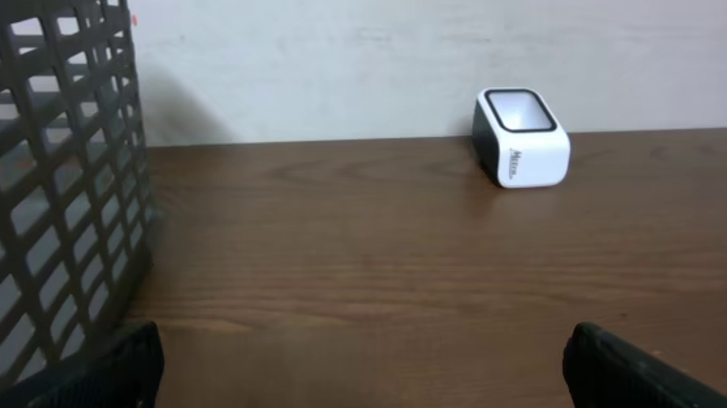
Measure the straight-line distance from the scanner near (x=522, y=137) to the surface at (x=490, y=121). Tell me briefly.

I'd say 4.1 centimetres.

how far away is the surface at (x=97, y=329) from the camera in this shot
Tell me briefly.

It's roughly 27.0 centimetres from the lens.

The scanner near (x=522, y=137) — depth? Tell me briefly.

It's roughly 46.4 centimetres from the lens.

Is it more than 30 centimetres from the camera to the surface at (x=501, y=25)? Answer yes or no.

yes

Determine the distance from the surface at (x=650, y=346) to the surface at (x=179, y=3). Tell me briefly.

That's roughly 56.8 centimetres.

